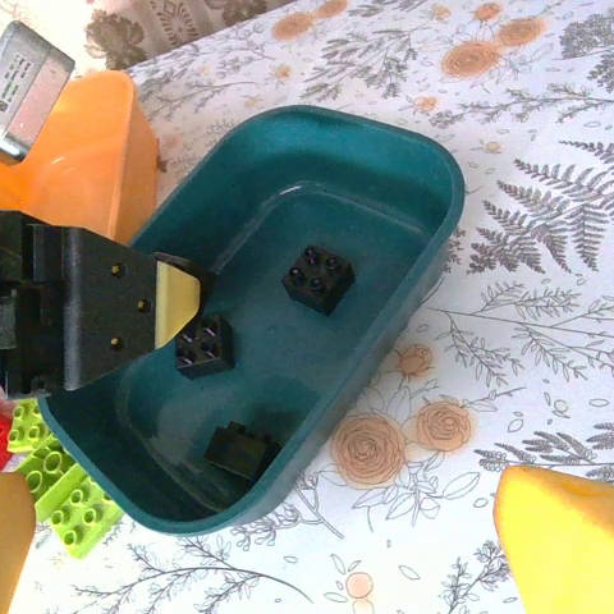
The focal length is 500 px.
Q1. Fingertips to the lime green brick at (51, 472), what's the distance? In millimeters, please. Tell me briefly.
A1. About 250 millimetres.

Q2. Is the lime green lego at (85, 517) to your left, gripper-wise? Reply YES or NO.
A2. YES

Q3. How far ahead of the fingertips, in the direction they point, is the lime green lego at (85, 517)? In millimeters, please. Tell me briefly.
A3. 141 millimetres in the pointing direction.

Q4. sideways offset the orange tub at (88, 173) vs gripper
In millimeters, please. Tell me briefly.
A4. Close to 156 millimetres left.

